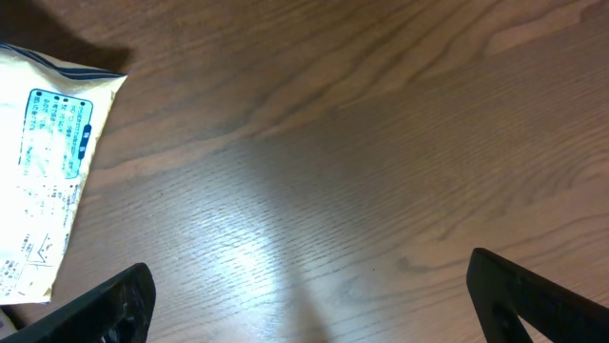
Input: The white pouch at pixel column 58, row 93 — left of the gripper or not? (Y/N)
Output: Y.
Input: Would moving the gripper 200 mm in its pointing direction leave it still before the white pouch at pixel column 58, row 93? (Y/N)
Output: N.
